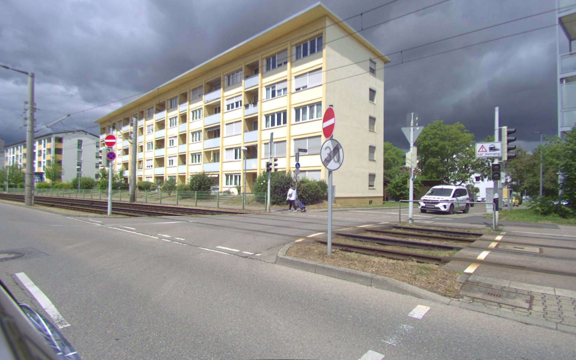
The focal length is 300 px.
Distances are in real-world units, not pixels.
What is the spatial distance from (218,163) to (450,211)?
22.8 meters

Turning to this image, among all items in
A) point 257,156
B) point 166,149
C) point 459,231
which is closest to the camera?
point 459,231

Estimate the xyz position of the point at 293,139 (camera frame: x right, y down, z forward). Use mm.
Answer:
(827, -3222, 25310)

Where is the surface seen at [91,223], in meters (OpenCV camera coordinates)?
(-7.52, 1.71, 11.70)

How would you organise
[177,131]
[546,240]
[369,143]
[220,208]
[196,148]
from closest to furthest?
[546,240], [220,208], [369,143], [196,148], [177,131]

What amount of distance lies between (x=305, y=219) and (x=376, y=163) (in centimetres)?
1763

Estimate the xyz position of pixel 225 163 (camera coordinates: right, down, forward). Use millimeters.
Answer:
(-6212, -1650, 32021)

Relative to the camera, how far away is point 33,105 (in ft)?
72.7

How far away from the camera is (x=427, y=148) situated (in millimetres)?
49903

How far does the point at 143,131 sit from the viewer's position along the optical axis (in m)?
47.5

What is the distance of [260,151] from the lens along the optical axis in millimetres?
27995

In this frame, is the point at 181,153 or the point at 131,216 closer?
the point at 131,216

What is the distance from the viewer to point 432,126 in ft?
170

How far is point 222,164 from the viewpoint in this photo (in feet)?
106

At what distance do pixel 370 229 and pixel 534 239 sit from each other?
4313 millimetres

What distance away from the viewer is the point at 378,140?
95.0 ft

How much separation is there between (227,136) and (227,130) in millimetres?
605

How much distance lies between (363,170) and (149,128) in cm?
3517

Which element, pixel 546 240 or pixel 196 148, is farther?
pixel 196 148

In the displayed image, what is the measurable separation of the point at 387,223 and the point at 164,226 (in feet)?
28.0

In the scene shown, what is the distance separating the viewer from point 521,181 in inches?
2348

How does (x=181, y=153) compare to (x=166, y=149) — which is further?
(x=166, y=149)

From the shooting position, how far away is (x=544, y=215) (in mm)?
12680
